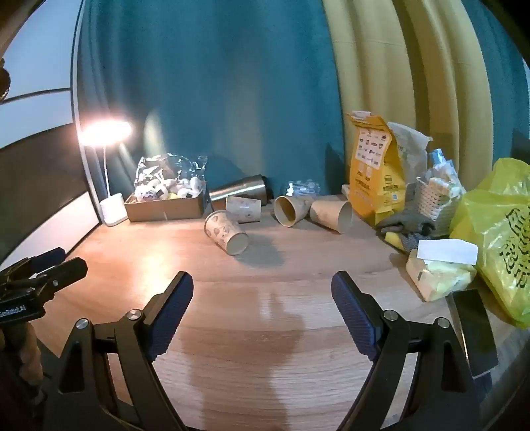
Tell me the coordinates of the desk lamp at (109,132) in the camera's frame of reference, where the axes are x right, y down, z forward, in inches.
(-17.6, -9.6, 16.8)
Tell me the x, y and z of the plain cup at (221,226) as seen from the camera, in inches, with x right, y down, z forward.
(-3.2, 0.8, 15.4)
